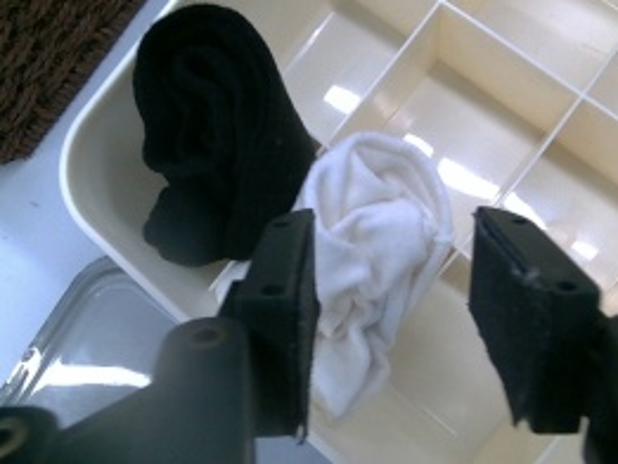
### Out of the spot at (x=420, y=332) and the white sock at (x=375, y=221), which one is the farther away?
It's the spot at (x=420, y=332).

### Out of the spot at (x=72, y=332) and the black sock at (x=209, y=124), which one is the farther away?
It's the spot at (x=72, y=332).

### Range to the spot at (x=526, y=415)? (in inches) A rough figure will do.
Maybe 3 in.

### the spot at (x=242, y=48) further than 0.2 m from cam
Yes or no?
No

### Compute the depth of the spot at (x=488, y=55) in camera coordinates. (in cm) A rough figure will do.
18 cm, roughly.

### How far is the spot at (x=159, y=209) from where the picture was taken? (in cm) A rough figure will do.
19 cm from the camera.

